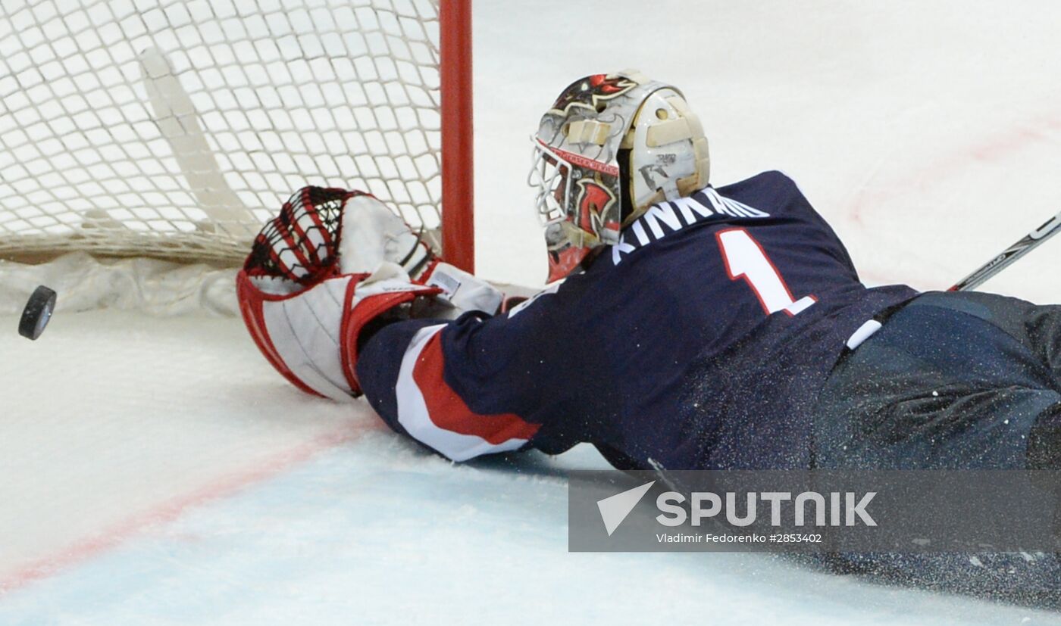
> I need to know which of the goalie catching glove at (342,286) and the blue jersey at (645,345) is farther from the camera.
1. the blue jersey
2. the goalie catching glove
2. the goalie catching glove
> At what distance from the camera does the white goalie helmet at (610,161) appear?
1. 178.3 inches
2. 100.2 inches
2. 100.2 inches
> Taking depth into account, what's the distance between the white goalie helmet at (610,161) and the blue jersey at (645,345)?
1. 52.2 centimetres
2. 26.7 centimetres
2. 26.7 centimetres
